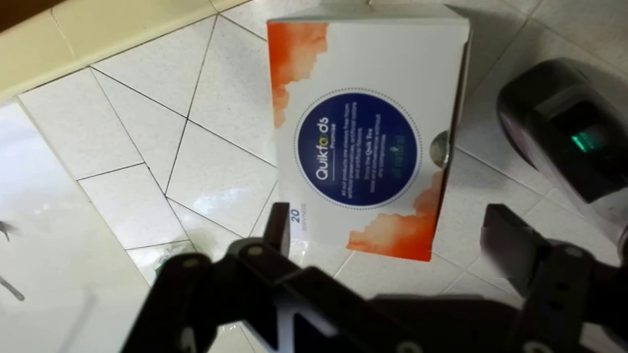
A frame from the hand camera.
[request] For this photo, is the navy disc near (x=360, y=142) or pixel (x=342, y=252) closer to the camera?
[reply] navy disc near (x=360, y=142)
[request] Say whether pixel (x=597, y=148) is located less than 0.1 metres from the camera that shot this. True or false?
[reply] False
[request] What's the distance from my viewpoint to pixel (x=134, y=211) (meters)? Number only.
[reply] 0.442
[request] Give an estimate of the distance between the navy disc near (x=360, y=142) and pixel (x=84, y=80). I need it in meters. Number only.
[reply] 0.321
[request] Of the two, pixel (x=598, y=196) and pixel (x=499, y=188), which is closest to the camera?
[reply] pixel (x=598, y=196)
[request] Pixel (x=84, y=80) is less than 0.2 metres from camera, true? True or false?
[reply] False
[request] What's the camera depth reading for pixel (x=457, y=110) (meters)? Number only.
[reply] 0.175
